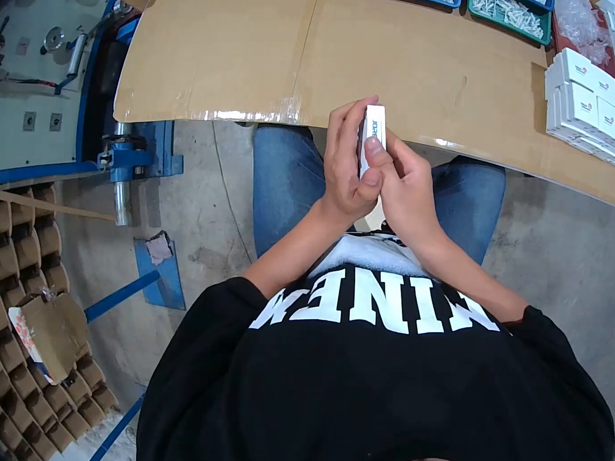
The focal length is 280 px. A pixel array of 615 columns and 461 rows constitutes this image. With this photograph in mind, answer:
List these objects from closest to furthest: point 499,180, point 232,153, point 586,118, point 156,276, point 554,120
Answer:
1. point 586,118
2. point 554,120
3. point 499,180
4. point 232,153
5. point 156,276

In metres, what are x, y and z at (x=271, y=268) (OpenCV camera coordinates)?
(-0.051, 0.052, 0.375)

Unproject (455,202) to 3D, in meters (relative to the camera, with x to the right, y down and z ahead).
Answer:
(0.315, -0.062, 0.526)

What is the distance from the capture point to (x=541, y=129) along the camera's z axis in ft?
1.432

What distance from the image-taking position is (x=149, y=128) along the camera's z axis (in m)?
1.320

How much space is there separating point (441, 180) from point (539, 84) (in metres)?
0.381

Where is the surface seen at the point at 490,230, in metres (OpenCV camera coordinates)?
(0.400, -0.001, 0.510)

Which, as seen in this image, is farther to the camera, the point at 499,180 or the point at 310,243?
the point at 499,180

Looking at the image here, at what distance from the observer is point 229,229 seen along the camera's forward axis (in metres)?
1.397

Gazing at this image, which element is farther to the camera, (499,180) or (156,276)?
(156,276)

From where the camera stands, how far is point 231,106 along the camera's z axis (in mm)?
564

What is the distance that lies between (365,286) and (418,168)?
0.138m

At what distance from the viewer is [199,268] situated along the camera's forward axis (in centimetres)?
147.5

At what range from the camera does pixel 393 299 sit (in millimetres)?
268

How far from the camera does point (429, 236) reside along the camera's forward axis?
28.2cm

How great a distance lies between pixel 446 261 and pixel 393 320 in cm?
10.8

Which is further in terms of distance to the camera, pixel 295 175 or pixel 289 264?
pixel 295 175

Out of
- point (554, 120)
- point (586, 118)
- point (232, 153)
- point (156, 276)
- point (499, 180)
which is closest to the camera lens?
point (586, 118)

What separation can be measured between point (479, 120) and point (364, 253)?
1.386 feet

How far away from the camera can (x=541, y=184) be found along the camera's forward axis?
103.5 cm

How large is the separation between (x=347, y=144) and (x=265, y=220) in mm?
309

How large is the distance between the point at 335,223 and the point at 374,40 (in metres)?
0.441

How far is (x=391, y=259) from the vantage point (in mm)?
323
